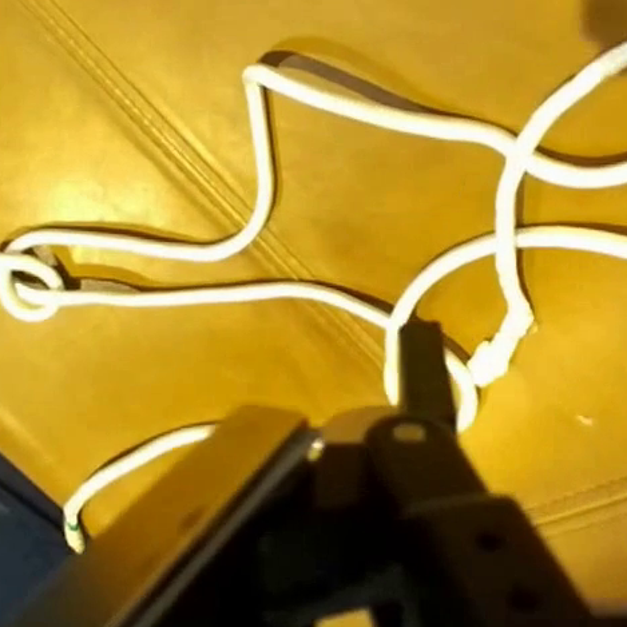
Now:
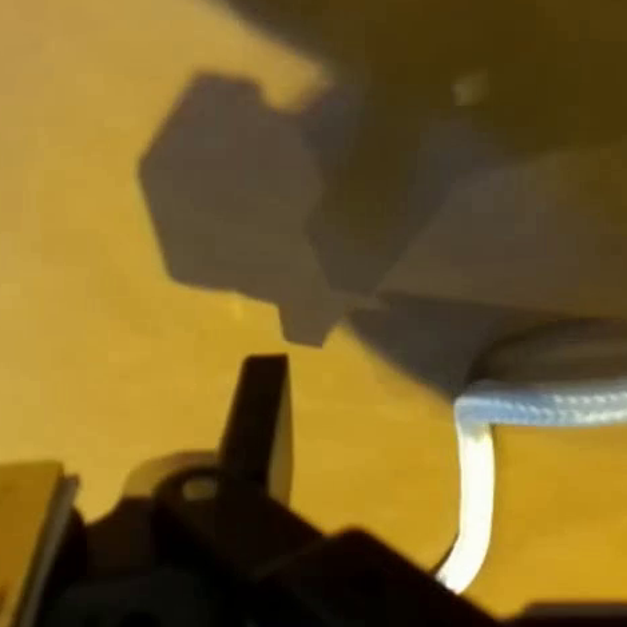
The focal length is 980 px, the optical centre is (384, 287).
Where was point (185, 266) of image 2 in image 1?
out of view
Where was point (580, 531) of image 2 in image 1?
[389, 57]
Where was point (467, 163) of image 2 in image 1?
out of view
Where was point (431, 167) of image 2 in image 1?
out of view
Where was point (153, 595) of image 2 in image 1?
on the gripper
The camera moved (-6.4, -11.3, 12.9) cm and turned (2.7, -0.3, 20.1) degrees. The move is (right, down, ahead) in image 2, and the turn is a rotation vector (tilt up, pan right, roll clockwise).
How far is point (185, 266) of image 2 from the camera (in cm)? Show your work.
Same point in image 1: out of view, so can't triangulate
Depth by eye ≈ 18.6 cm
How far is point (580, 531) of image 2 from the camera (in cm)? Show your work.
Same point in image 1: (389, 57)
Lens distortion: small
With the camera's turn undone = (389, 57) rotated by (-2.7, 0.3, -20.1) degrees = (323, 116)
Disparity in y = 116 − 531 = -415 px
Pixels from centre = 116 − 287 = -171 px
Depth = (focal length × move down − pixels from centre × move ahead) ÷ disparity = (980 × (-11.3) − (-171) × 12.9) ÷ (-415) = (-11074 − (-2205.9)) ÷ (-415) = -8868.1 ÷ (-415) = 21.4 cm
